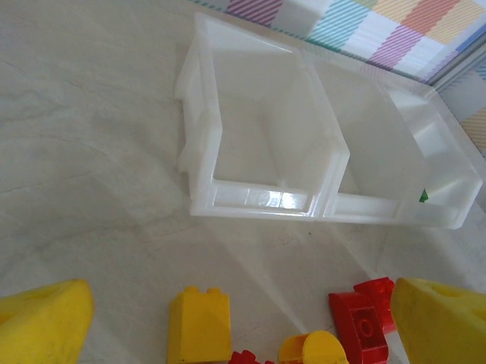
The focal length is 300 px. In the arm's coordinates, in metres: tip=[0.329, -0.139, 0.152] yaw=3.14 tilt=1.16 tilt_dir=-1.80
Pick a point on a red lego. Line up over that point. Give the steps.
Red lego: pixel (361, 337)
Spot straight below the gripper: (145, 352)
Offset right in the image ≈ 0.165 m
Offset up in the image ≈ 0.016 m
Image right, in the arm's axes = (cos(yaw), sin(yaw)) = (cos(3.14), sin(3.14)) = (-1.000, 0.002)
Image up, in the arm's axes = (-sin(yaw), cos(yaw)) = (-0.002, -1.000)
Move = offset right × image right + offset up × image up = 0.165 × (-1.000, 0.002) + 0.016 × (-0.002, -1.000) = (-0.165, -0.016) m
Goal = tip + move = (0.329, -0.139) + (-0.165, -0.016) = (0.164, -0.155) m
Distance to move = √((-0.165)² + (-0.016)²) = 0.166 m
Lined up already (within 0.02 m)? 0.166 ≥ 0.02, so no
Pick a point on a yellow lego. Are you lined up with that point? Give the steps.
Yellow lego: pixel (200, 326)
Spot straight below the gripper: (145, 352)
Offset right in the image ≈ 0.023 m
Offset up in the image ≈ 0.011 m
Image right, in the arm's axes = (cos(yaw), sin(yaw)) = (cos(3.14), sin(3.14)) = (-1.000, 0.002)
Image up, in the arm's axes = (-sin(yaw), cos(yaw)) = (-0.002, -1.000)
Move = offset right × image right + offset up × image up = 0.023 × (-1.000, 0.002) + 0.011 × (-0.002, -1.000) = (-0.023, -0.011) m
Goal = tip + move = (0.329, -0.139) + (-0.023, -0.011) = (0.306, -0.150) m
Distance to move = √((-0.023)² + (-0.011)²) = 0.025 m
Lined up (within 0.02 m)? 0.025 ≥ 0.02, so no
